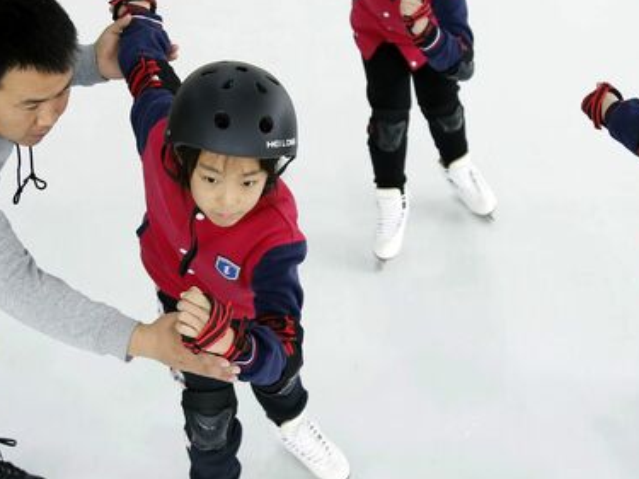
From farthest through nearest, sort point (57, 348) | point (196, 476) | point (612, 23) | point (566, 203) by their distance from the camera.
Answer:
1. point (612, 23)
2. point (566, 203)
3. point (57, 348)
4. point (196, 476)

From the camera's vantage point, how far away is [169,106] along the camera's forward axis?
218 cm

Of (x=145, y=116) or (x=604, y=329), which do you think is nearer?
(x=145, y=116)

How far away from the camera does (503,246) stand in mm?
3293

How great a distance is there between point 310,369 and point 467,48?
0.93 m

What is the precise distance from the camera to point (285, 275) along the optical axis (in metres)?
1.99

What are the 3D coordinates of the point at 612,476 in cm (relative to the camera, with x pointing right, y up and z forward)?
(69, -56, 260)

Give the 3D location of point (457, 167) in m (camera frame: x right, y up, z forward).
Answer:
(0.41, 0.22, 3.30)

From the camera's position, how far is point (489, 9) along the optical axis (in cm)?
449

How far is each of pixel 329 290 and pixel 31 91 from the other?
1.59m

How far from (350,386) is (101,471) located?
66cm

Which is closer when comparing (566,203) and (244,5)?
(566,203)

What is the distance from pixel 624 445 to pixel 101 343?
1472 millimetres

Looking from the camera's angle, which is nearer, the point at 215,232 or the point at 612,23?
the point at 215,232

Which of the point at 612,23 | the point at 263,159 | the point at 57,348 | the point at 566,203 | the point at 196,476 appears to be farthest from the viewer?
the point at 612,23

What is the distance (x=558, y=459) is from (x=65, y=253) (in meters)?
1.54

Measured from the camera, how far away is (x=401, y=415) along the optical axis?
275 cm

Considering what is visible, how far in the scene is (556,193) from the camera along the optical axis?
3493 mm

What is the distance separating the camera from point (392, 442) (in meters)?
2.68

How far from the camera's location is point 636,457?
8.68ft

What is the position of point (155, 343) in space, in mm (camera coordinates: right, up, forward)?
(-263, -167, 1745)

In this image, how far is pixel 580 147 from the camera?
3.68m

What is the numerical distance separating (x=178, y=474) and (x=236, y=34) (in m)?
2.19
